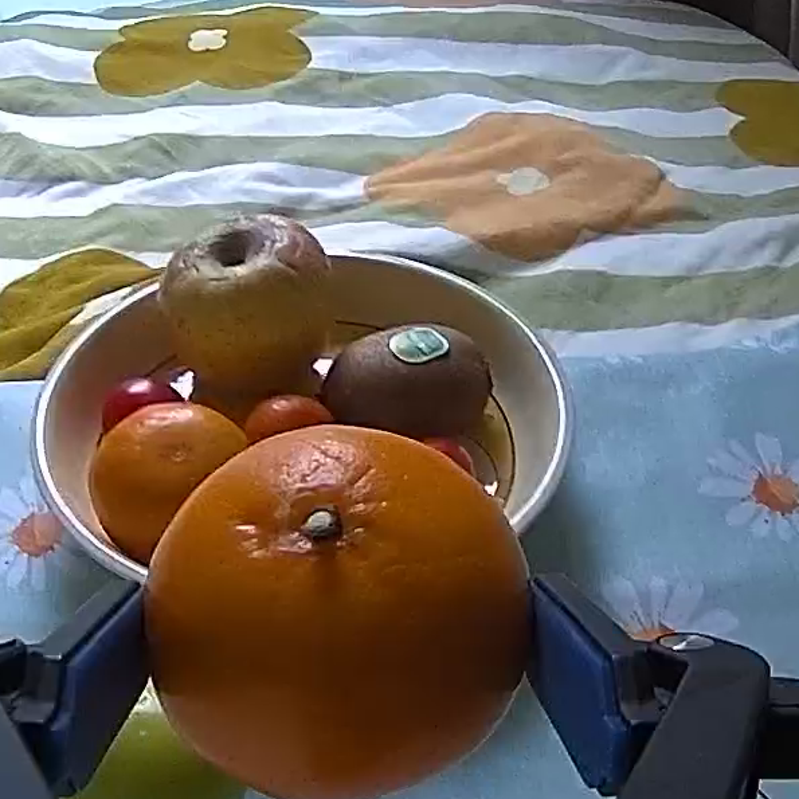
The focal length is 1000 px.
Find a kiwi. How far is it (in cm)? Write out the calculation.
Location: (418, 383)
Edges: (333, 360), (489, 395)
Apparent size = sqrt((489 - 333)**2 + (395 - 360)**2) = 160 px
Physical size ~ 6.0 cm
Depth = focal length * physical size / apparent size = 1000 * 6.0 / 160 = 37.5 cm
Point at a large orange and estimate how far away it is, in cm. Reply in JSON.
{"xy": [336, 595], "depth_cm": 12.3}
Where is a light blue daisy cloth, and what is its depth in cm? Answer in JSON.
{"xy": [731, 493], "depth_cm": 36.9}
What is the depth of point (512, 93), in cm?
107.9
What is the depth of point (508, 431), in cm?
38.7
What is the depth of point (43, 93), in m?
1.090
